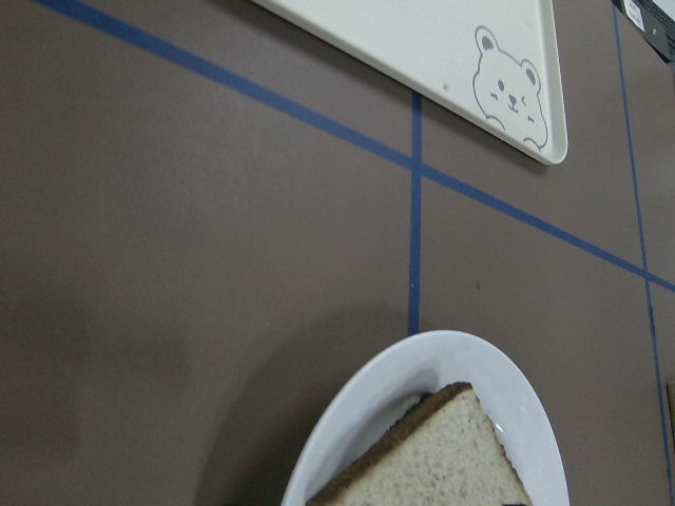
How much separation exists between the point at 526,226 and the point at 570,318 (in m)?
0.097

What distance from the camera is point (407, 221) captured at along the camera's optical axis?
1.070 feet

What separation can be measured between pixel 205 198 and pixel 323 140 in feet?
0.290

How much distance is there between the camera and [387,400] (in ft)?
0.848

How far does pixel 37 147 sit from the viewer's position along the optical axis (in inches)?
7.68

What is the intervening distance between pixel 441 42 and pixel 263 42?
17.2 centimetres

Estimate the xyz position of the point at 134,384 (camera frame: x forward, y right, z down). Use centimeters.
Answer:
(20.2, -8.4, 5.3)

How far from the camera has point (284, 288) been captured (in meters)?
0.256

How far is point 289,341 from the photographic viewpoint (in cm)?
25.3

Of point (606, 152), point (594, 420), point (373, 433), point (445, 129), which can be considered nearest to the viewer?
point (373, 433)

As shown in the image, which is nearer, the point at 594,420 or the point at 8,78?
the point at 8,78

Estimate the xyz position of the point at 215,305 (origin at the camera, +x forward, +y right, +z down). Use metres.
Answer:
(0.231, -0.058, 0.024)

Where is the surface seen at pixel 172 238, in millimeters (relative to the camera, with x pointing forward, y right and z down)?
(224, -75, -7)

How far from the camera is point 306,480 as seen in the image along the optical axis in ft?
0.679

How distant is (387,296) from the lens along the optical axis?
303 millimetres

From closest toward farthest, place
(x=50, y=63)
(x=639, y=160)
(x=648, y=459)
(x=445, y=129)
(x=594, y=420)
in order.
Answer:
(x=50, y=63)
(x=445, y=129)
(x=594, y=420)
(x=648, y=459)
(x=639, y=160)

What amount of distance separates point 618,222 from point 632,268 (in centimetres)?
5.4

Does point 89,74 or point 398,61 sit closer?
point 89,74

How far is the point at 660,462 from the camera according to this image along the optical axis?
1.663 feet

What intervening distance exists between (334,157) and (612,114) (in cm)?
46.2

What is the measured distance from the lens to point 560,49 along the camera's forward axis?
53.4 cm

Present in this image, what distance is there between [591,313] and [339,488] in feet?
1.166

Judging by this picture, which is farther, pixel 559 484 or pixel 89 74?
pixel 559 484
